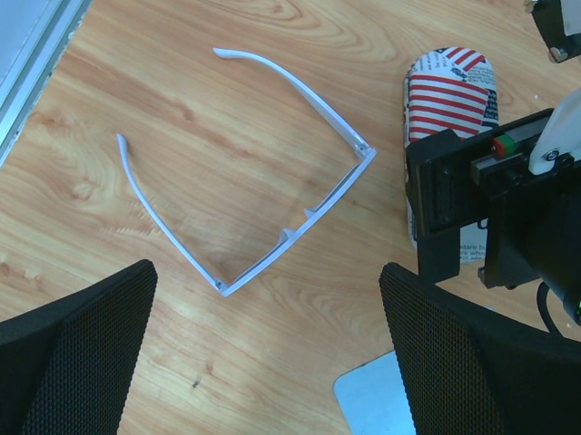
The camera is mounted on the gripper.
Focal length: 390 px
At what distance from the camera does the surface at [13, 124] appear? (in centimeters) That's 30.8 centimeters.
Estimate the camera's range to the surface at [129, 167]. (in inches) The surface at [129, 167] sits about 11.2 inches away.
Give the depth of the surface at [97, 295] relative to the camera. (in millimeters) Looks like 102 millimeters.
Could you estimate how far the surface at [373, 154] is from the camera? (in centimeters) About 27.4 centimeters from the camera.
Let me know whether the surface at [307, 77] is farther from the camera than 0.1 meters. yep
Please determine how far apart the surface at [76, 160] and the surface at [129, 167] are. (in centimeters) Roughly 5.0 centimeters in a straight line.
